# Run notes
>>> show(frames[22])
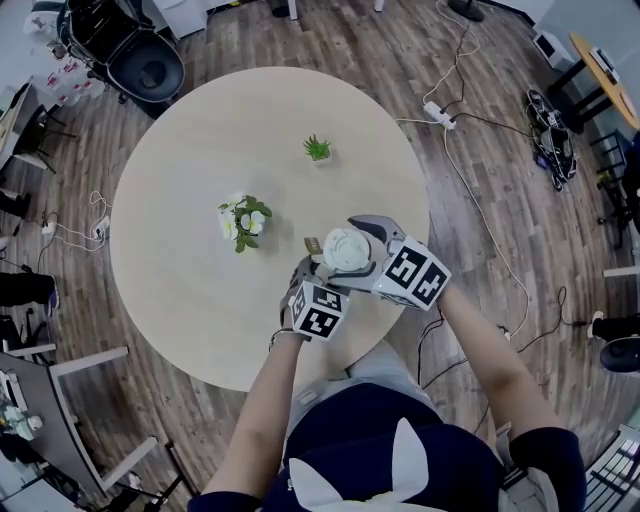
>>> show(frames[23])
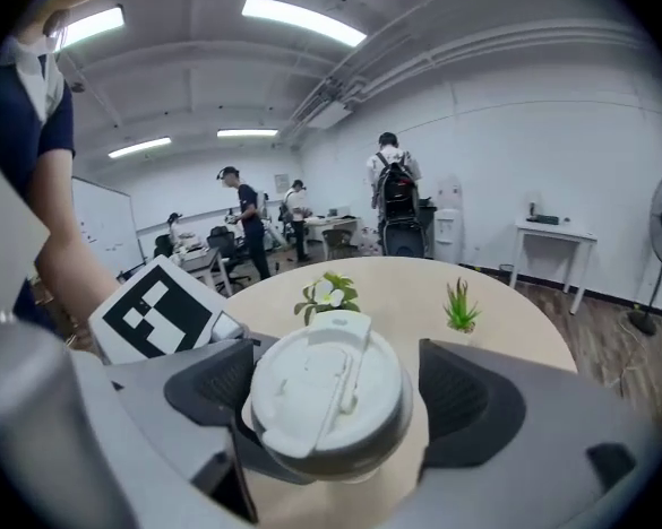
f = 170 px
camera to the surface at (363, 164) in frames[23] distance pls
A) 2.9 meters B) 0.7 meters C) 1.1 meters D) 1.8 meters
A) 2.9 meters
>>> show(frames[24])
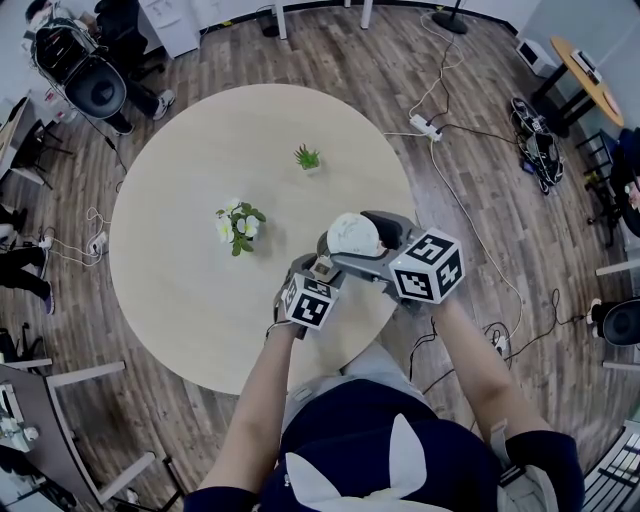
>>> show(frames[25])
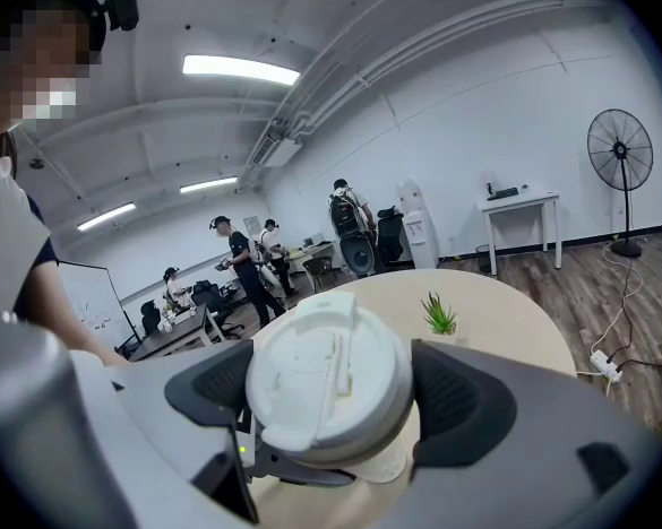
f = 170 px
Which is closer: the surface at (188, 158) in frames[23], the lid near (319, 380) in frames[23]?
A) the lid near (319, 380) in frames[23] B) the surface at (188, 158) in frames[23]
A) the lid near (319, 380) in frames[23]
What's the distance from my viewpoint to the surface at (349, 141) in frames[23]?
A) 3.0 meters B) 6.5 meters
A) 3.0 meters
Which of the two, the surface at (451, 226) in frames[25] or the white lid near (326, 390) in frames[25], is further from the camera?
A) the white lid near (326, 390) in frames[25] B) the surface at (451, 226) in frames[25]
B) the surface at (451, 226) in frames[25]
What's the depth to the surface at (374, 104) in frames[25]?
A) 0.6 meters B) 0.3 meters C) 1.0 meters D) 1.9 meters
D) 1.9 meters
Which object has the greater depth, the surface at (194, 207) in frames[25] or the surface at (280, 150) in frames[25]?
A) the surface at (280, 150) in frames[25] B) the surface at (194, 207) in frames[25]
B) the surface at (194, 207) in frames[25]
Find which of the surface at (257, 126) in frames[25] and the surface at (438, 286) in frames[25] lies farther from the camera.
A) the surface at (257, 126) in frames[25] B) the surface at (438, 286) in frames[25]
A) the surface at (257, 126) in frames[25]
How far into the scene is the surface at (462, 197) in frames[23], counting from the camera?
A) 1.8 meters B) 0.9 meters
A) 1.8 meters
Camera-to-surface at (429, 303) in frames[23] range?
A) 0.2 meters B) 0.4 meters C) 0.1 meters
B) 0.4 meters
